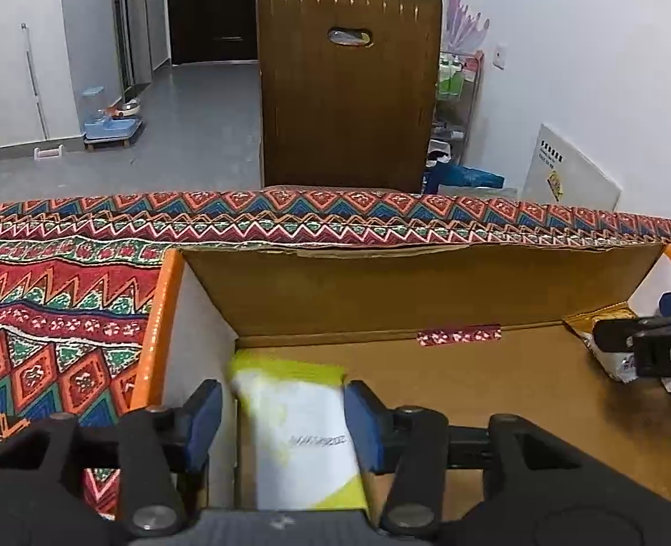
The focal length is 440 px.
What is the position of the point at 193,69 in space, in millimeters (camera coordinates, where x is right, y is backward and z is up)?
(-1306, -3706, 1962)

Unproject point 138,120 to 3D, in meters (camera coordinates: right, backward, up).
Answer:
(-1.152, -2.305, 0.918)

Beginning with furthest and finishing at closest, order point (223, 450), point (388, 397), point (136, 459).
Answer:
point (388, 397), point (223, 450), point (136, 459)

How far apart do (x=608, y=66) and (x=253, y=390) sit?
1186 mm

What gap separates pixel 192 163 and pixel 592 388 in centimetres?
215.1

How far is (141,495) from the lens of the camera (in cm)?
6.0

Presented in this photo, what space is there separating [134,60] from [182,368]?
12.072 feet

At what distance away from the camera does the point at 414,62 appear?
33.29 inches

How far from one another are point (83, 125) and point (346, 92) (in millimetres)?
2024

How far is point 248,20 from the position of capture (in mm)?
3756

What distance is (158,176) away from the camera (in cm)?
196.4

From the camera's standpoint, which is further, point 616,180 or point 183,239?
point 616,180

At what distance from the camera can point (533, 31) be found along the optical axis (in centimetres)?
119.2

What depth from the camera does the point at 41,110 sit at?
1.99 meters

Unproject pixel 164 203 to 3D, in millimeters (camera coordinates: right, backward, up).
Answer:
(-147, -355, 61)

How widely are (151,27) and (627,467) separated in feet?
14.02

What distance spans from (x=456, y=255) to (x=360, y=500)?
0.426 feet

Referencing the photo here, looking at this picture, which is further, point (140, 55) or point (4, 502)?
point (140, 55)

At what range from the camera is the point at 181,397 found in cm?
15.0

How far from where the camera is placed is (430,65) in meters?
0.85

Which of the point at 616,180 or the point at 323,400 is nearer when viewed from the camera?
the point at 323,400

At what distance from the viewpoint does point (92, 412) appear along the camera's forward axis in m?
0.19

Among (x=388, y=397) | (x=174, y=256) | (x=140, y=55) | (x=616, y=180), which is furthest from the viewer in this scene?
(x=140, y=55)
